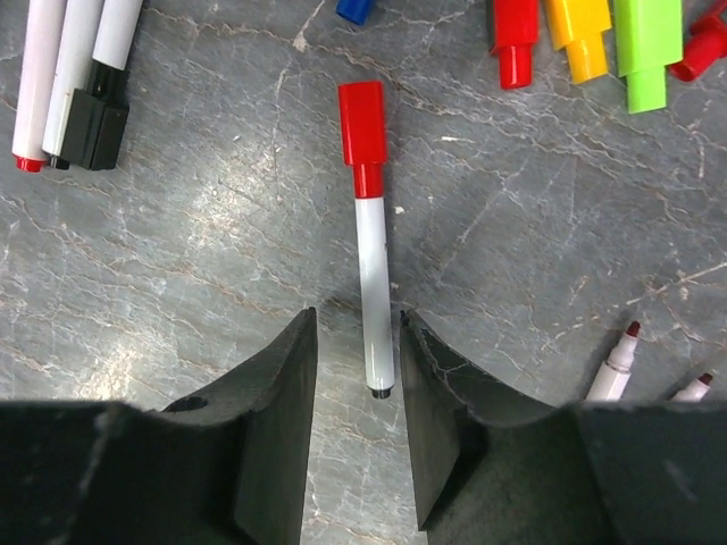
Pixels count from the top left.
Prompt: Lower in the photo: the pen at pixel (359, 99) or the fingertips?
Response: the fingertips

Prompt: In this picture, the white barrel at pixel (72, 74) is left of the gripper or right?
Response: left

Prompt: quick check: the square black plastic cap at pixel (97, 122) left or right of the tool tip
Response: left

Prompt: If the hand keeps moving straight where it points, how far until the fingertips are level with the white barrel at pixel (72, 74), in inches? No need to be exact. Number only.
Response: 2

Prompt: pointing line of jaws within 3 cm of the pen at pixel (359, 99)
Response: no

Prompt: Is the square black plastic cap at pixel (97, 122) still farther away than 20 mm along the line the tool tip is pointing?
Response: yes

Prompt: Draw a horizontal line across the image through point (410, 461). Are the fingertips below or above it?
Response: above

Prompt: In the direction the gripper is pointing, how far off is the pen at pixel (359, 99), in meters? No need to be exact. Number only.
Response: 0.04

